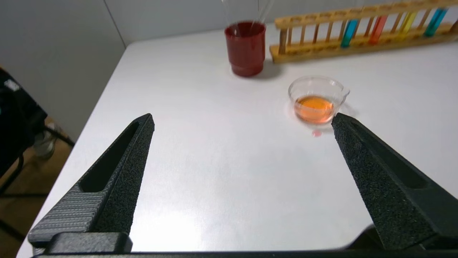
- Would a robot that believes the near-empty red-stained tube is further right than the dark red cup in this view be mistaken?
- No
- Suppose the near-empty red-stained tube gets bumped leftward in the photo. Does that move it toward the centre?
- Yes
